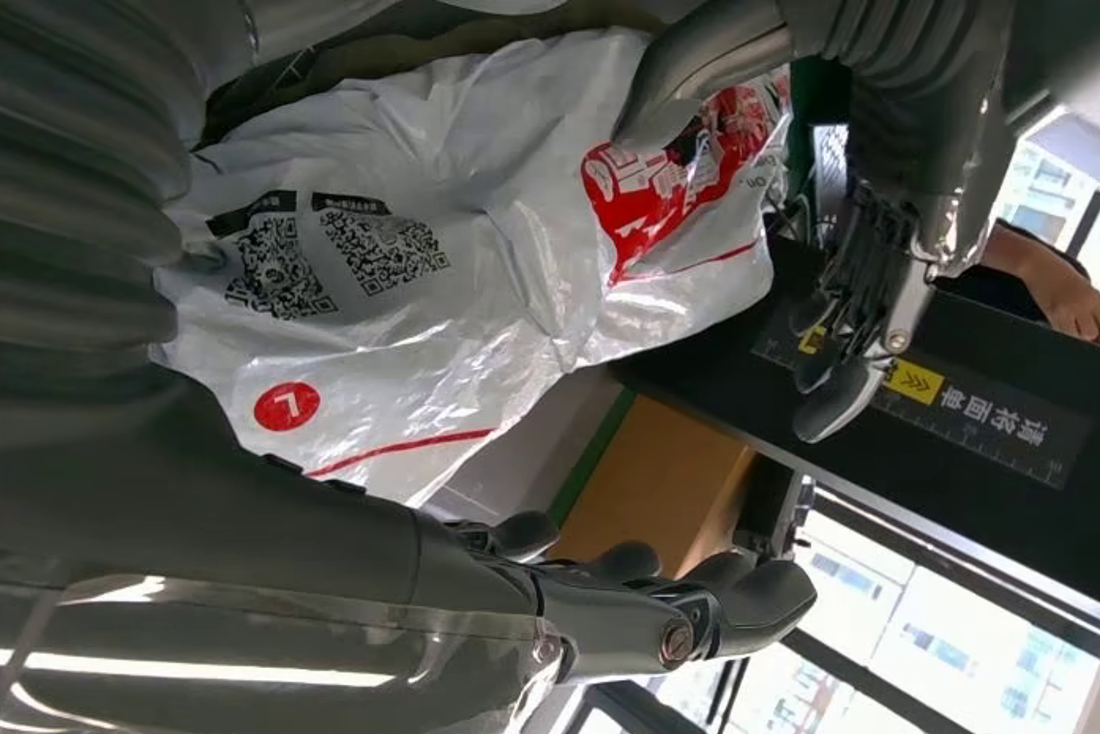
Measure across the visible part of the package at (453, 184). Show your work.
Actual size ≈ 12.7 cm
Endpoints: (389, 77), (566, 371)
Apparent size = √((566 − 389)² + (371 − 77)²) = 343 px
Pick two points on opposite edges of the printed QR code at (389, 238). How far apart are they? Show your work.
Actual size ≈ 3.0 cm
Endpoints: (343, 256), (424, 225)
Apparent size = √((424 − 343)² + (256 − 225)²) = 87 px
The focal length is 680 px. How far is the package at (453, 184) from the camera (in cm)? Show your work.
Depth = focal length × actual size / apparent size = 680 × 12.7 / 343 = 25.2 cm
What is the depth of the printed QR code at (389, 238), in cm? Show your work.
Depth = focal length × actual size / apparent size = 680 × 3.0 / 87 = 23.4 cm
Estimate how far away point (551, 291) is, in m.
0.26
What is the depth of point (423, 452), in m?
0.27
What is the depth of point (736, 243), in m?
0.37
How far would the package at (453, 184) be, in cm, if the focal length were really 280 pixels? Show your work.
Depth = focal length × actual size / apparent size = 280 × 12.7 / 343 = 10.4 cm
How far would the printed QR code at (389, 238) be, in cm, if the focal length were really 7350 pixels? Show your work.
Depth = focal length × actual size / apparent size = 7350 × 3.0 / 87 = 253.4 cm
